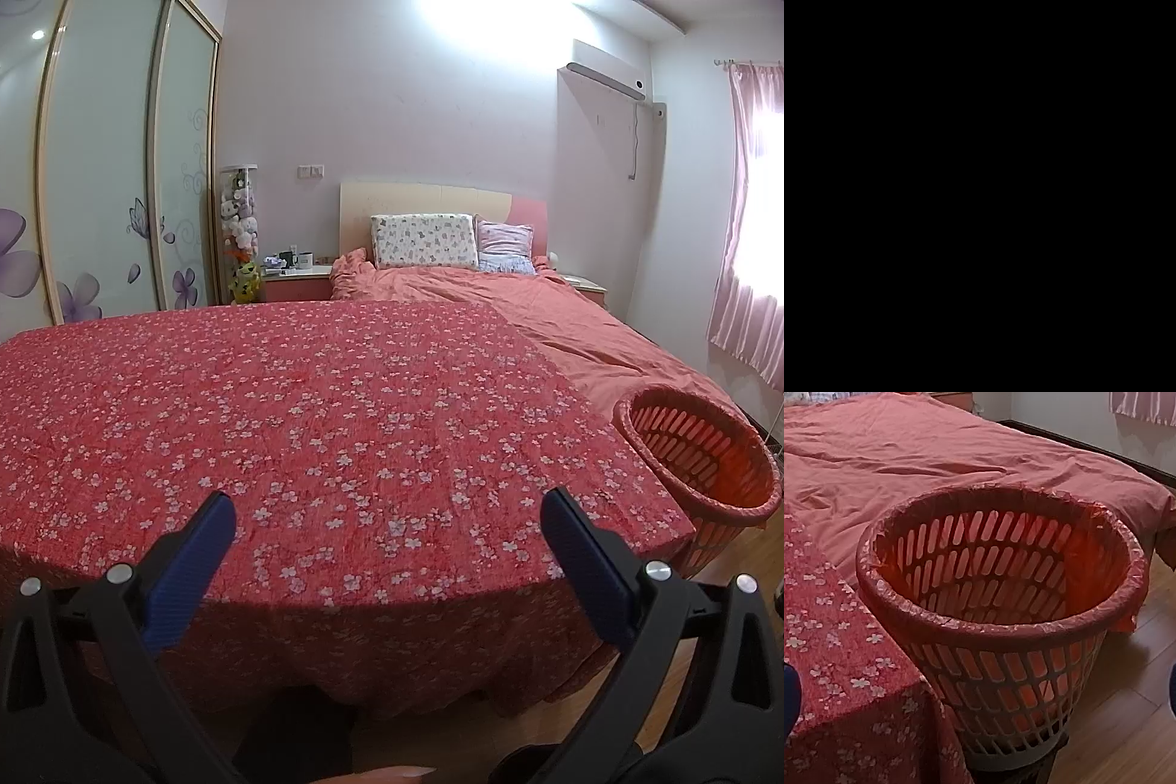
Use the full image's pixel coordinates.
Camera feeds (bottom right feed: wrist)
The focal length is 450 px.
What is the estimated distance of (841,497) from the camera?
3.547 ft

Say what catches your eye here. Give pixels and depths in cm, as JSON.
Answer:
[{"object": "bed", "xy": [931, 455], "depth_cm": 137.3}]

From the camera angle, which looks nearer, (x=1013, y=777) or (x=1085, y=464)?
(x=1013, y=777)

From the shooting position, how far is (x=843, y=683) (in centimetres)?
25.0

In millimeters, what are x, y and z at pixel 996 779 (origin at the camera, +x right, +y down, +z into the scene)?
(18, 233, 505)

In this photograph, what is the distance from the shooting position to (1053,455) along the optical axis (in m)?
1.377

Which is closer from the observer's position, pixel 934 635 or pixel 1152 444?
pixel 934 635

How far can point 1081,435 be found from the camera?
9.469 feet

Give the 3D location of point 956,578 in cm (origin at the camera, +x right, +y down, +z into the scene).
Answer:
(-2.9, -1.2, 55.9)

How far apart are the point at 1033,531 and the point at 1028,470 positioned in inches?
30.73

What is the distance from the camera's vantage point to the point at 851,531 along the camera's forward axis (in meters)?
0.909

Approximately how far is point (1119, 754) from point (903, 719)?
89.8cm

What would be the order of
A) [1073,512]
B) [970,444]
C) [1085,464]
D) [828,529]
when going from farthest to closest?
[970,444]
[1085,464]
[828,529]
[1073,512]

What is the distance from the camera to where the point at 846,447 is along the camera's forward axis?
1485mm

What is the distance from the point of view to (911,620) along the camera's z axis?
0.325 m

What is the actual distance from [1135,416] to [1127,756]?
2137 mm

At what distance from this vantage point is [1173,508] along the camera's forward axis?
4.035ft

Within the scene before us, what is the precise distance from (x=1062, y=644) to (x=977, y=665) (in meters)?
0.068
